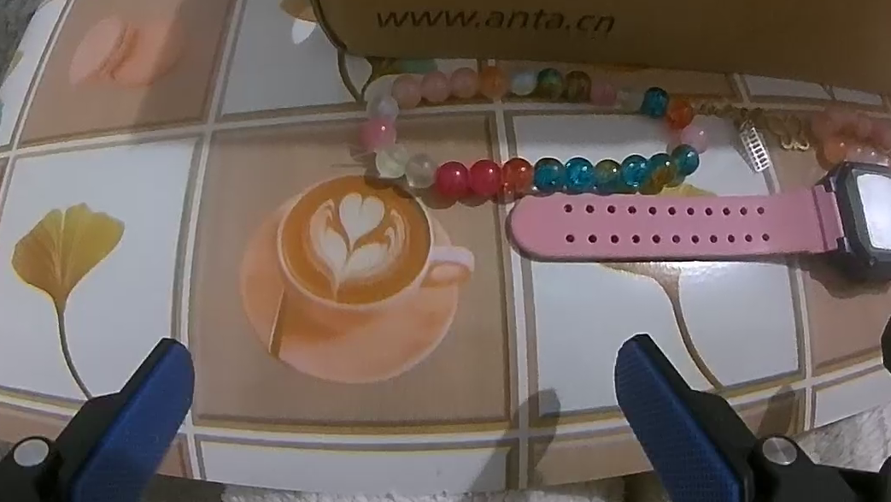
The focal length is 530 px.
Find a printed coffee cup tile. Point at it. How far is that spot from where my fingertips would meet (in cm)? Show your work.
Where the fingertips would meet: pixel (404, 337), depth ~ 13.1 cm
Printed coffee cup tile: pixel (346, 304), depth ~ 13.5 cm
Ahead = object depth - fingertip depth = 13.5 - 13.1 = 0.4 cm
Right of the fingertips ~ -1.5 cm
Down from the fingertips ~ -0.7 cm
Distance = sqrt(ahead**2 + right**2 + down**2) = sqrt(0.4**2 + (-1.5)**2 + (-0.7)**2) = 1.7 cm
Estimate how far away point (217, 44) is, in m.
0.179
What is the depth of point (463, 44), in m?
0.161
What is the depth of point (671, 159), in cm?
14.6
